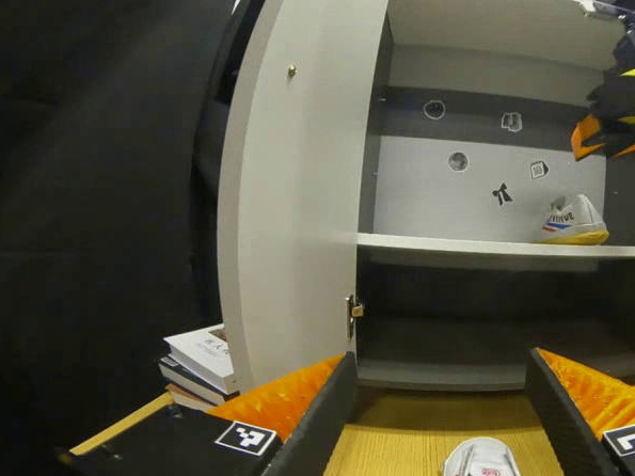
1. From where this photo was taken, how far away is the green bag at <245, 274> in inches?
not in the image
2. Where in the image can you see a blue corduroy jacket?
not in view
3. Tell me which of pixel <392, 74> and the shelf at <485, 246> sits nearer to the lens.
the shelf at <485, 246>
